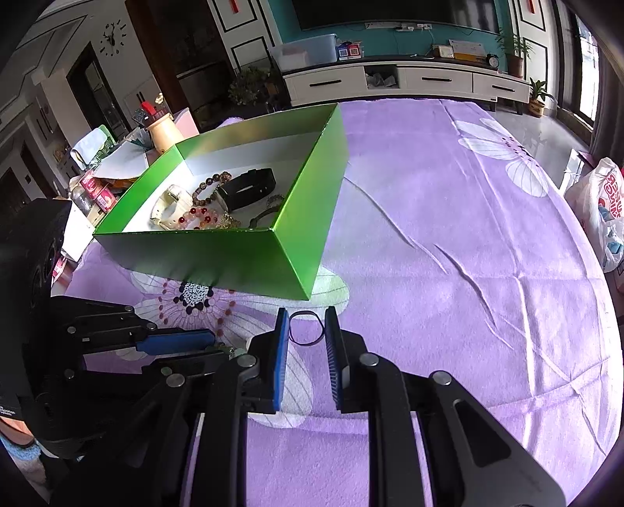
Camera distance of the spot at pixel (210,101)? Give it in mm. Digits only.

2689

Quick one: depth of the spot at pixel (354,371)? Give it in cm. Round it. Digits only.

8

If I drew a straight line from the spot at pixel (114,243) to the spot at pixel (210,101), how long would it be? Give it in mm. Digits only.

3496

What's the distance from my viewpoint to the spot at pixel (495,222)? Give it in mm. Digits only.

168

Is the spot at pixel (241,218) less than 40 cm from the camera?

Yes

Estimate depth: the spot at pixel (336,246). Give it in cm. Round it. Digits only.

20

